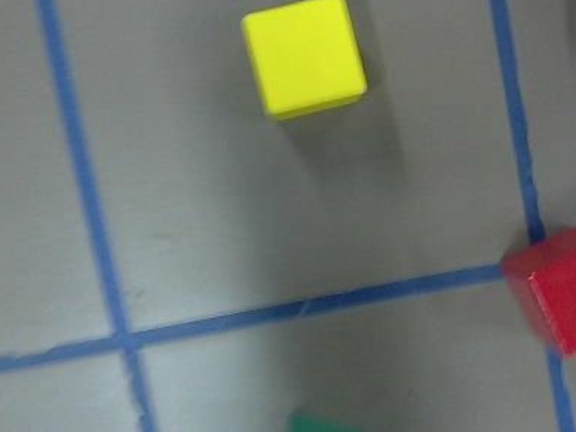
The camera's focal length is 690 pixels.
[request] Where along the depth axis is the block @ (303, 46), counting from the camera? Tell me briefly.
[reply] The block @ (303, 46) lies at roughly 334 mm from the camera.
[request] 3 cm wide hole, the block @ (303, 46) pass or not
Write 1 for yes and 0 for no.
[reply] 0
